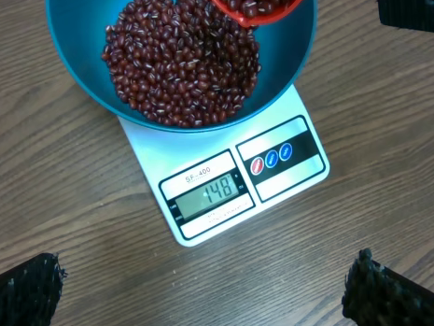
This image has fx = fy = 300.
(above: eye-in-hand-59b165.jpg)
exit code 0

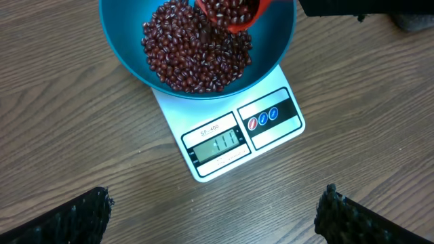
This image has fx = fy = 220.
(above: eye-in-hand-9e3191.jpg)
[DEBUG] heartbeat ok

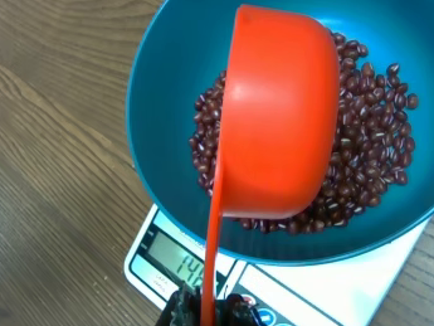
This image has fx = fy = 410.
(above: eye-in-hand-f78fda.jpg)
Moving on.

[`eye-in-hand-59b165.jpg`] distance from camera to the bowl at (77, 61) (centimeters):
19.1
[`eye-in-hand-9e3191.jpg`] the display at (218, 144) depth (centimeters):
25.9
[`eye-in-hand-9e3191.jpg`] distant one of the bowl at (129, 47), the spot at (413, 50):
spot at (413, 50)
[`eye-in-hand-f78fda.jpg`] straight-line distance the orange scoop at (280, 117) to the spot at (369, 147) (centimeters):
12.2
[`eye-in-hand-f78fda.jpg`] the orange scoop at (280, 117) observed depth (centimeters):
10.6
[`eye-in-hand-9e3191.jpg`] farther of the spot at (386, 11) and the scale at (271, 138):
scale at (271, 138)
